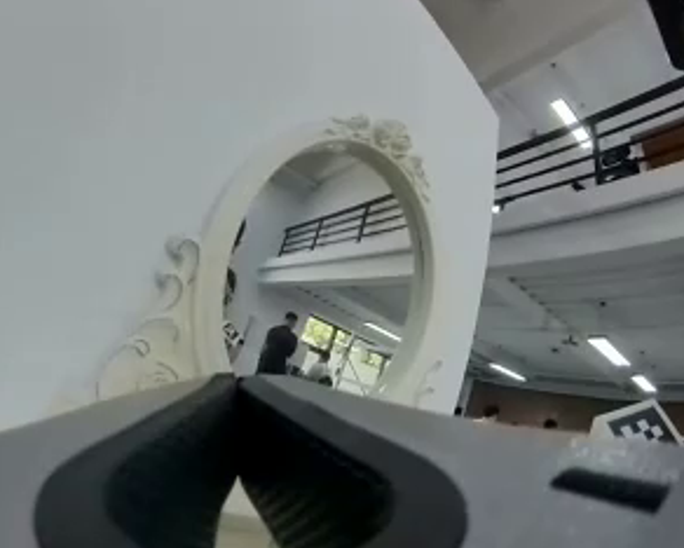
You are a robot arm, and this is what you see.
For this image, determine the depth of the point at (425, 127).
=> approx. 95.7 centimetres
Work out how far the point at (535, 55) is from the camera's viewpoint.
=> approx. 388.2 centimetres
What's the depth to the point at (50, 186)?
=> approx. 41.4 centimetres
need distance the point at (71, 357) to the point at (425, 127)
=> approx. 99.1 centimetres
please estimate depth for the point at (561, 108)
=> approx. 518.6 centimetres
The point at (200, 167) or the point at (71, 357): which one is farther away from the camera?
=> the point at (200, 167)
please estimate depth for the point at (221, 272)
=> approx. 54.3 centimetres
